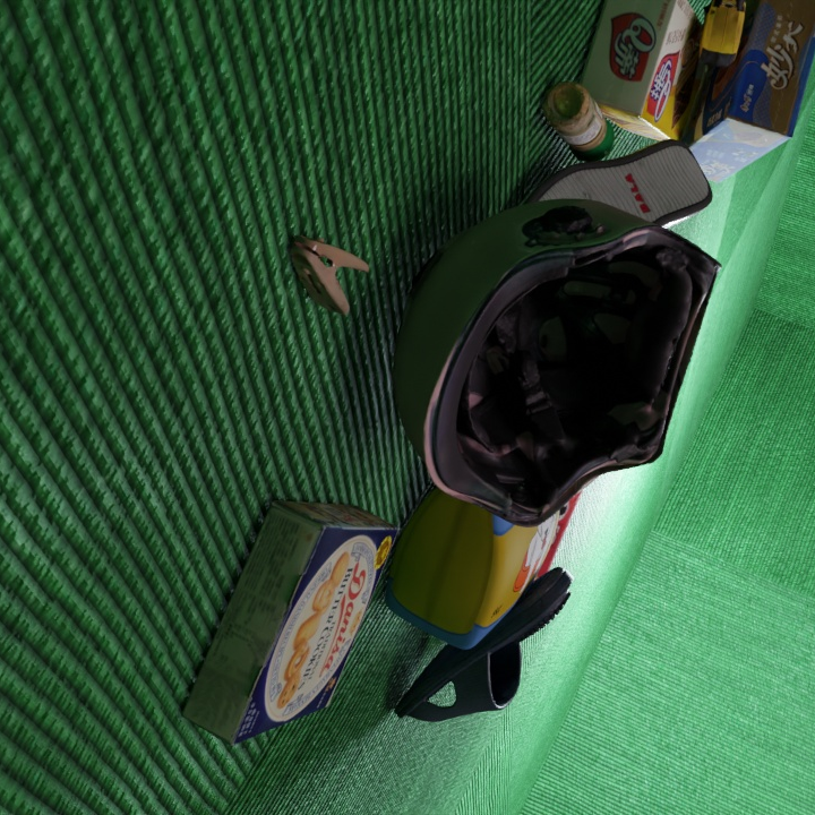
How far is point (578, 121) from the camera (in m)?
0.846
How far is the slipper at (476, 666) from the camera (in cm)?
103.7
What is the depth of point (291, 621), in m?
0.667
